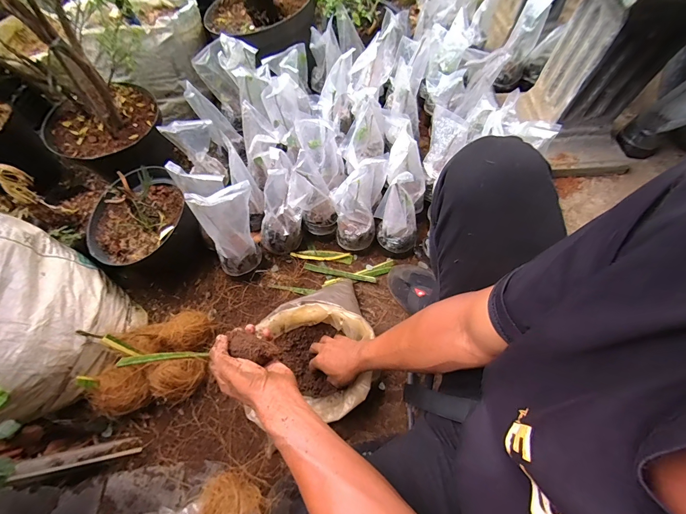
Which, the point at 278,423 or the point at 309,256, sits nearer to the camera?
the point at 278,423

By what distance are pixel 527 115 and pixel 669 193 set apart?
0.872 m

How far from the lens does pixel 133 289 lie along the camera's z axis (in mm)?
792

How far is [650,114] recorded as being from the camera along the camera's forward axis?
81.7cm

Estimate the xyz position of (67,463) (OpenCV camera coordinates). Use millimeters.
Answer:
(-509, 382, 582)

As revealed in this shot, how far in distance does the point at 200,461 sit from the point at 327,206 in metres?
0.574

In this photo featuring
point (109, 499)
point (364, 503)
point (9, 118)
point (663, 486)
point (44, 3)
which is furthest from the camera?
point (9, 118)

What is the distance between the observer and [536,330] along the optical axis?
257 mm

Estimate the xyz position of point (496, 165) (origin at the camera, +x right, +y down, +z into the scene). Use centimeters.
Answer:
(15.2, -9.1, 31.0)

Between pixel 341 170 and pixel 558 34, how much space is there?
727mm

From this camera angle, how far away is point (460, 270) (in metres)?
0.367

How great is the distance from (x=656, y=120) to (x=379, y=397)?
0.984 meters

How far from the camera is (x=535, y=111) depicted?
87.1 cm

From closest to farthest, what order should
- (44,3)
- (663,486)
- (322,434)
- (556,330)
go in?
1. (663,486)
2. (556,330)
3. (322,434)
4. (44,3)

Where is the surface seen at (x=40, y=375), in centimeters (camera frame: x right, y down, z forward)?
(-52.7, 20.5, 54.7)

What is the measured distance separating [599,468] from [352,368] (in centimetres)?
35.2

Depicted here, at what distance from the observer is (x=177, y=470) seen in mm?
593

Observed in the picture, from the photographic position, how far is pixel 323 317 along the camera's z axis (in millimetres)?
617

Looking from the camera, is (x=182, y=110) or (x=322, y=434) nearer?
(x=322, y=434)

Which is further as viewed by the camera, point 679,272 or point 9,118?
point 9,118

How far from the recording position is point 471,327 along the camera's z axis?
33.6 centimetres

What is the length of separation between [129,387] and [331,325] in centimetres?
40.3

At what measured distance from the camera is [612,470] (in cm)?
17.7
